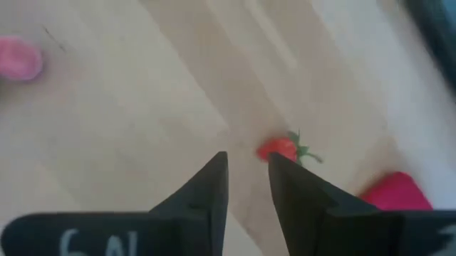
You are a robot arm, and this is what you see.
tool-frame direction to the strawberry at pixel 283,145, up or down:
Down.
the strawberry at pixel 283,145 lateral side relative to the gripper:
Right.
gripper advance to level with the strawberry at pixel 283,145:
8.1 centimeters.
